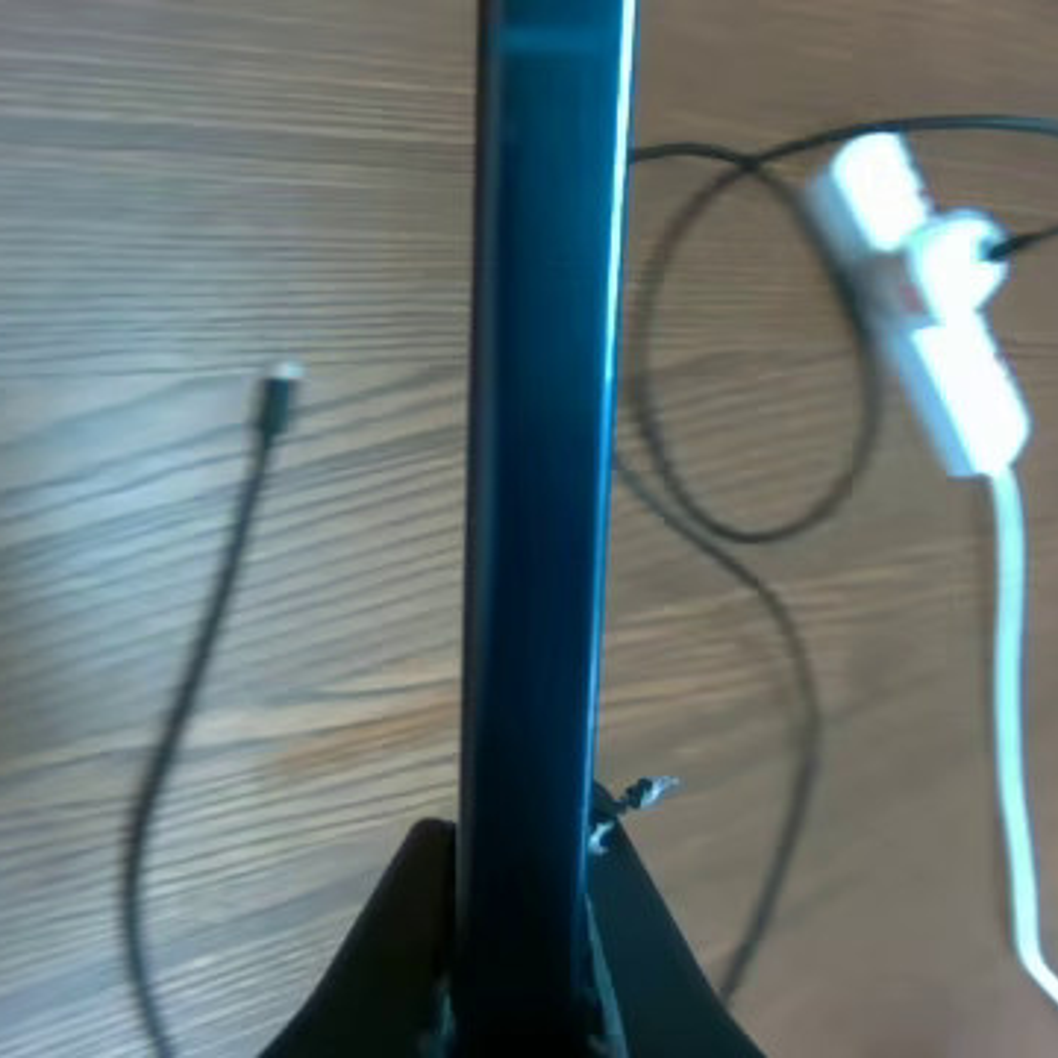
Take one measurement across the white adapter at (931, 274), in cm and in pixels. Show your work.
True size ≈ 20.7 cm
Edges: (863, 136), (1019, 449)
Apparent size = sqrt((1019 - 863)^2 + (449 - 136)^2) = 350 px
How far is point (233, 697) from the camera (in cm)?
34.4
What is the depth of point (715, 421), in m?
0.48
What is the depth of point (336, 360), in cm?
37.4
